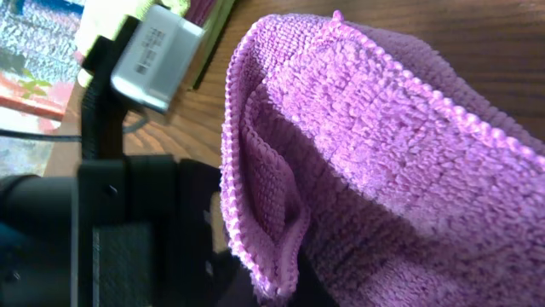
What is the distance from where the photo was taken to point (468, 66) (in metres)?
0.129

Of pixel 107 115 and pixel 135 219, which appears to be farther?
pixel 107 115

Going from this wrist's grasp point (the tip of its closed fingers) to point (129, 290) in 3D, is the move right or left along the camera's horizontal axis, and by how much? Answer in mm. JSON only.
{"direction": "left", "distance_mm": 41}

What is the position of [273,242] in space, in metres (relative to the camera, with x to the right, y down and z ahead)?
(0.001, 0.028, 0.086)

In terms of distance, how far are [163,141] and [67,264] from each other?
0.706 feet

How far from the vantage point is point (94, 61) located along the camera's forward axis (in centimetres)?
11.3

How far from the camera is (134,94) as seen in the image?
0.111m

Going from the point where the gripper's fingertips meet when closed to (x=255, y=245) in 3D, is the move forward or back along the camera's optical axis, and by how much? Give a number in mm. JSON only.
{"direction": "back", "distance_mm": 17}

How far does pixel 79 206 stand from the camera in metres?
0.077

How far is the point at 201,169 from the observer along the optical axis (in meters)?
0.115

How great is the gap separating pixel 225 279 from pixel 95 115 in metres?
0.085

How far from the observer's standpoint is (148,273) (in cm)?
8.4

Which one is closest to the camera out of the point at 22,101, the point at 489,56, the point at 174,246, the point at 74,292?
the point at 74,292

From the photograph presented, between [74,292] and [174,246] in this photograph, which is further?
[174,246]

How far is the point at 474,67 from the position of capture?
12.7 cm

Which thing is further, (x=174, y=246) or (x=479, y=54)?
(x=479, y=54)

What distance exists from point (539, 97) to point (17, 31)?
41.69 inches

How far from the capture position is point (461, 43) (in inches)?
5.25

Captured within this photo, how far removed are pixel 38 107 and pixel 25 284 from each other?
932 millimetres

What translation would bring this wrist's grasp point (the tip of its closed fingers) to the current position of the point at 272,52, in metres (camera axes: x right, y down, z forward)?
(0.001, -0.074, 0.015)

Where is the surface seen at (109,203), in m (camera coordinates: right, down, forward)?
(-0.047, 0.015, 0.080)

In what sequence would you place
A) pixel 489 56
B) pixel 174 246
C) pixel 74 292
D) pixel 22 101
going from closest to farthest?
pixel 74 292 < pixel 174 246 < pixel 489 56 < pixel 22 101

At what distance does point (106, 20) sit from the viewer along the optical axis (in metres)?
0.269

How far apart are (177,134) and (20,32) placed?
0.807 metres

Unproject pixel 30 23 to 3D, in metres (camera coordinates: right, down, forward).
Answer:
(-0.661, -0.355, 0.756)

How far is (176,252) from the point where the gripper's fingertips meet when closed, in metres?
0.036

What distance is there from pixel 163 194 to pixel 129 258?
21 millimetres
